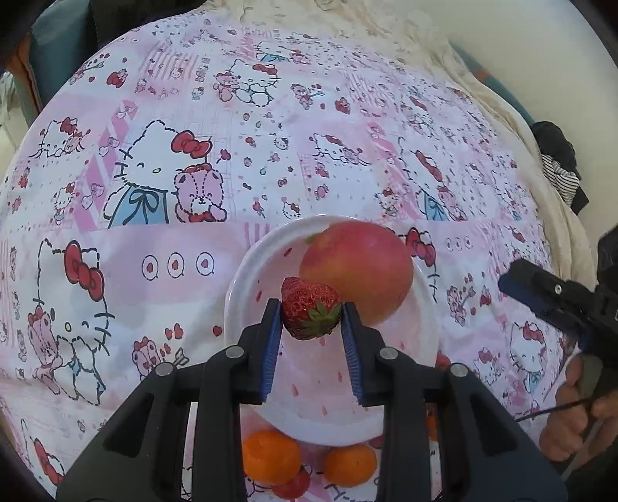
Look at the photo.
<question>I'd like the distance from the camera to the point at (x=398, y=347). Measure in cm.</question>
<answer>Maybe 20.7 centimeters.</answer>
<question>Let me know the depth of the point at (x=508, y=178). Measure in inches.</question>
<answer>About 18.8 inches.</answer>
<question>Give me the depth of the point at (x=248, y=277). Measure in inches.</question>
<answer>It's about 6.6 inches away.</answer>
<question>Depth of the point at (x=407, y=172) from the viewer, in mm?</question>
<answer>It's about 281 millimeters away.</answer>
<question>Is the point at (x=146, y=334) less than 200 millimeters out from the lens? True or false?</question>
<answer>True</answer>
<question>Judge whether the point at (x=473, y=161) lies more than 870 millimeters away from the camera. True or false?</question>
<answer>False</answer>
